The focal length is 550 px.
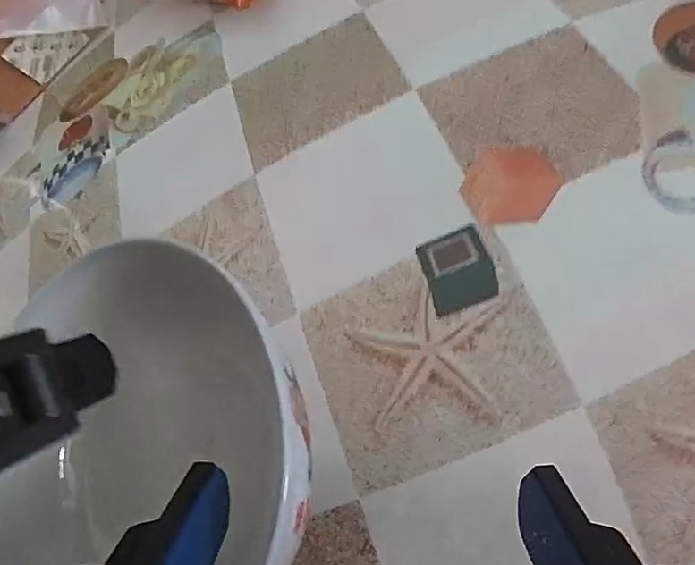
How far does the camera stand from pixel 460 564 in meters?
0.127

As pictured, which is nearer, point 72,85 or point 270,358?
point 270,358

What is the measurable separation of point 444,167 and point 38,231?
207 millimetres

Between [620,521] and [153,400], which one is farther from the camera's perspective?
[153,400]

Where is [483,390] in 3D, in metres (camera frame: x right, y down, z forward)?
(0.037, 0.029, 0.143)

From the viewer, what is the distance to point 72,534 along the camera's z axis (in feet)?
0.462

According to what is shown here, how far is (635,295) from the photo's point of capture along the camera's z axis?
0.443 feet

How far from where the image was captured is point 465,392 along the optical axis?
14.4 centimetres

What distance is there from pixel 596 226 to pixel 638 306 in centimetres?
2.7

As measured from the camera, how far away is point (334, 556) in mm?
140

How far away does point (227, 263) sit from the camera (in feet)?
0.633

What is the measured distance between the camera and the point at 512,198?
160mm

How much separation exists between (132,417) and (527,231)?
130mm

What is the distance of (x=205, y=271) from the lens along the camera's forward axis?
0.412 feet

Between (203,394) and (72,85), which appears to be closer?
(203,394)

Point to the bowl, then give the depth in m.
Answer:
(179,341), 0.145 m

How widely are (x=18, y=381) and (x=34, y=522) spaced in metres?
0.092

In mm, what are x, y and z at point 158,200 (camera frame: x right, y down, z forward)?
(-79, -35, 221)
